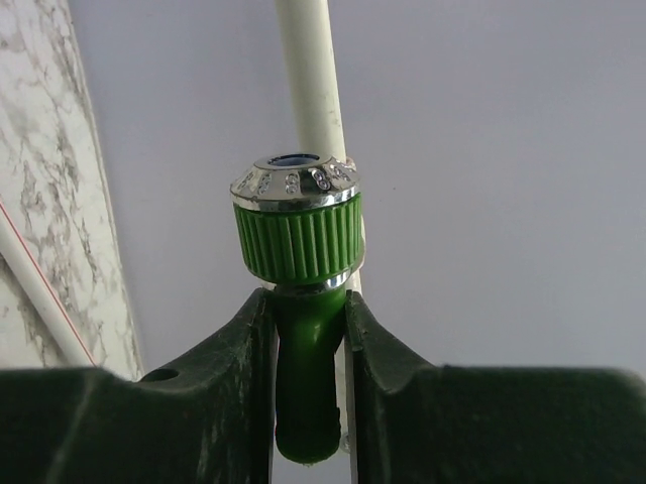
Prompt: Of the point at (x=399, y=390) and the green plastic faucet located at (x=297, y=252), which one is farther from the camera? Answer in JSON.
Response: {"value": "green plastic faucet located at (x=297, y=252)"}

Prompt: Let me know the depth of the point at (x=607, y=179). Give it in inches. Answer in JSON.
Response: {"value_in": 25.8}

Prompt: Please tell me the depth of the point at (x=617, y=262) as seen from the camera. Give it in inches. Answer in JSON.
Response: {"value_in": 26.5}

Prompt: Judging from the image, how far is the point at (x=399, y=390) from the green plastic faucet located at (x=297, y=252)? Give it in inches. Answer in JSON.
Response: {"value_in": 2.6}

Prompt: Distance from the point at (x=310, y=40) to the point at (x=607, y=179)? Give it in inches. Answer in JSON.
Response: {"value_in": 26.5}

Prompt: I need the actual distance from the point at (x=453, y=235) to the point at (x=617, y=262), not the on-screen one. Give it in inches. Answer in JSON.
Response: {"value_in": 11.3}

